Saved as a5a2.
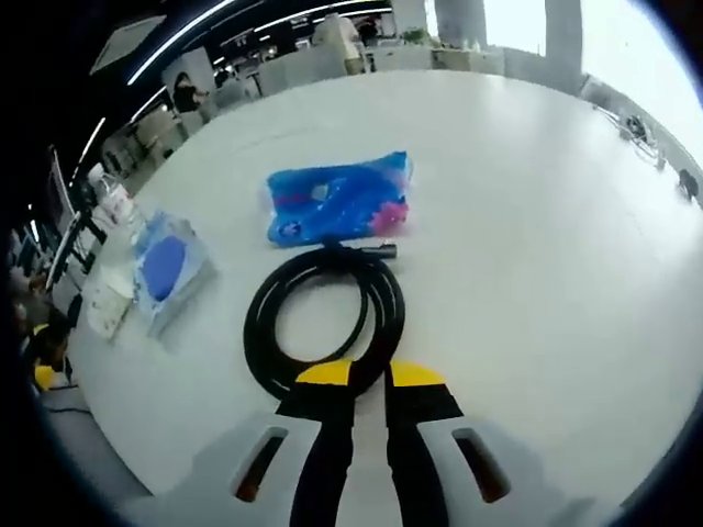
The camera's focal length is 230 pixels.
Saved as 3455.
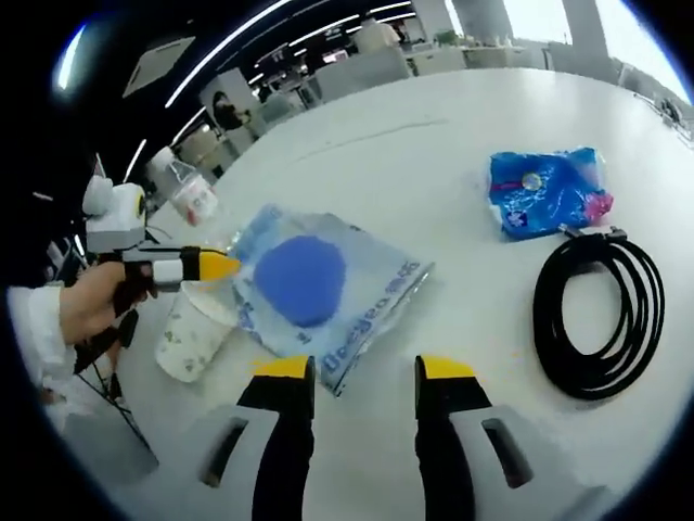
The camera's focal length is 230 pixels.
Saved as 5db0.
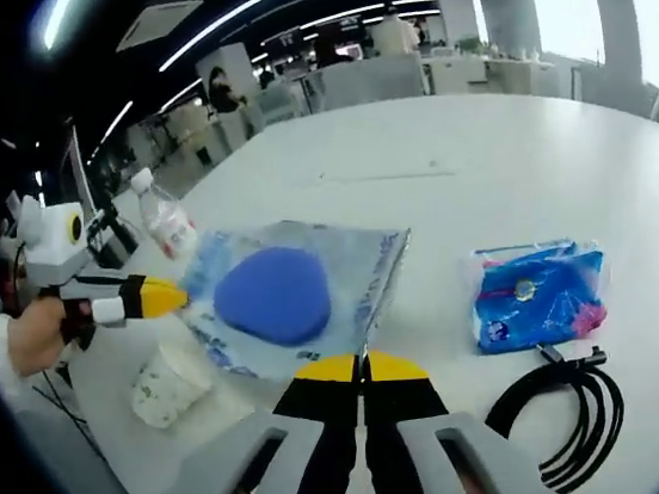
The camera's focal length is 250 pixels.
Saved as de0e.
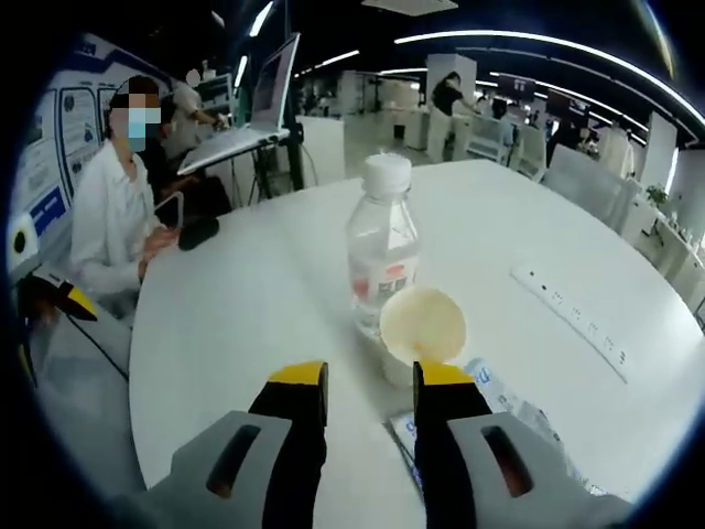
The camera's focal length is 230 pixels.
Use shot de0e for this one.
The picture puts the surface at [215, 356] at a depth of 8 inches.
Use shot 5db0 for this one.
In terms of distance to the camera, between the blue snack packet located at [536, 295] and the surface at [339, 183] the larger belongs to the surface at [339, 183].
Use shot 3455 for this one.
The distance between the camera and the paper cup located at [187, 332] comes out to 6 inches.
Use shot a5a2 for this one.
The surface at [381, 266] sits 6 inches from the camera.
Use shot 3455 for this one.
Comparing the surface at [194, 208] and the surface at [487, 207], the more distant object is the surface at [194, 208].
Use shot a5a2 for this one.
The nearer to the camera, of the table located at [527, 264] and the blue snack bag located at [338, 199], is the table.
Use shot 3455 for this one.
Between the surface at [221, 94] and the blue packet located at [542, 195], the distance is 153 inches.
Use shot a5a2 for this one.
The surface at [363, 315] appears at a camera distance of 6 inches.
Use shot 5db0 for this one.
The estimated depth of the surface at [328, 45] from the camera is 96 inches.
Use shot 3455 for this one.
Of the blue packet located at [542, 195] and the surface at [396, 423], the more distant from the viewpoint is the blue packet located at [542, 195].
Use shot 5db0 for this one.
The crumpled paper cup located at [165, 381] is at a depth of 6 inches.
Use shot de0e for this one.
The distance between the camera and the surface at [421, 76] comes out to 144 inches.
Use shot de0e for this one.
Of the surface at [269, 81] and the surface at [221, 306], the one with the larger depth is the surface at [269, 81].
